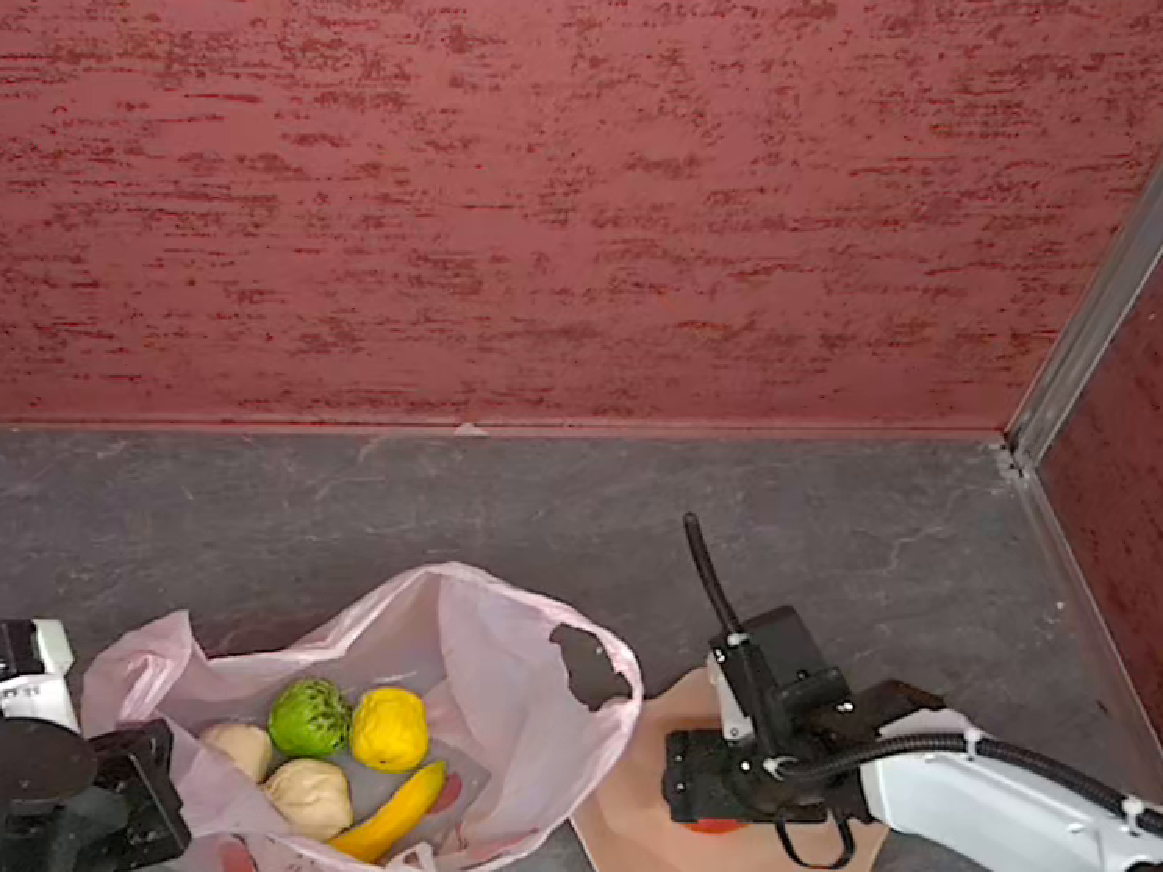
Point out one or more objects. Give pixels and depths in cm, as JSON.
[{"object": "yellow fake lemon", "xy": [390, 725], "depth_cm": 94.5}]
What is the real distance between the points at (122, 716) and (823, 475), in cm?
84.2
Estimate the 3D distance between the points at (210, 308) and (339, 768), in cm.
49.6
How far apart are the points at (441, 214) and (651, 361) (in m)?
0.29
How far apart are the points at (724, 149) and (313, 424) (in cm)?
52.6
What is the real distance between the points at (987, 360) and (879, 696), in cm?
67.0
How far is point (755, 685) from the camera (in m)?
0.73
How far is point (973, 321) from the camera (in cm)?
115.7
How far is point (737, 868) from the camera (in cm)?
91.2
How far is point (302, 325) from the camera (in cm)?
115.9
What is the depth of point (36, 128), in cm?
99.2
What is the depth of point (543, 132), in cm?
98.8
